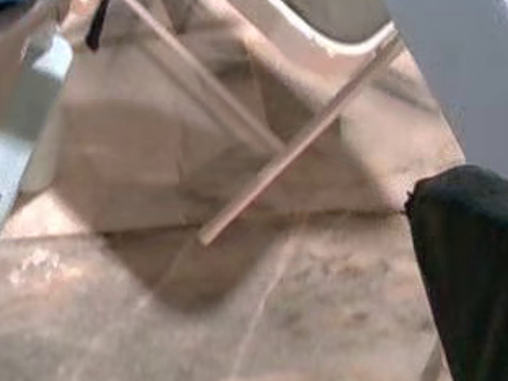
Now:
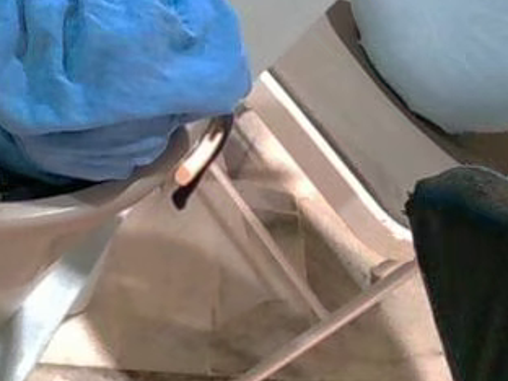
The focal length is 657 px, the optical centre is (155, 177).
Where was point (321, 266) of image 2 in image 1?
[279, 106]
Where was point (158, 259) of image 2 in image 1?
[117, 125]
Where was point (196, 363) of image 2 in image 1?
[168, 215]
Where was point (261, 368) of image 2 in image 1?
[230, 207]
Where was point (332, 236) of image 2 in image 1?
[286, 76]
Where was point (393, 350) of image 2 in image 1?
[357, 173]
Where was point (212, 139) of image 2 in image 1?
out of view
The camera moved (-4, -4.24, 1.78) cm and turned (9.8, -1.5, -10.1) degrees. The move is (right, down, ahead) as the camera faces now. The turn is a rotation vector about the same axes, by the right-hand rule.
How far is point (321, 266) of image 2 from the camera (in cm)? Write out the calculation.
In image 1: (279, 106)
Lens distortion: small
With the camera's turn undone = (279, 106) rotated by (-9.8, 1.5, 10.1) degrees = (297, 243)
Parallax in x = 297 - 321 = -24 px
Pixels from centre = 297 - 155 = 142 px
Depth = (focal length * move right - pixels from centre * move ahead) / parallax = (657 * (-4) - 142 * 1.78) / (-24) = (-2628 - 252.76) / (-24) = -2880.76 / (-24) = 120.0 cm
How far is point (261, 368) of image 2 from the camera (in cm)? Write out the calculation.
In image 1: (230, 207)
Lens distortion: small
With the camera's turn undone = (230, 207) rotated by (-9.8, 1.5, 10.1) degrees = (233, 336)
Parallax in y = 336 - 368 = -32 px
Pixels from centre = 336 - 177 = 159 px
Depth = (focal length * move down - pixels from centre * move ahead) / parallax = (657 * (-4.24) - 159 * 1.78) / (-32) = (-2785.68 - 283.02) / (-32) = -3068.7 / (-32) = 95.9 cm
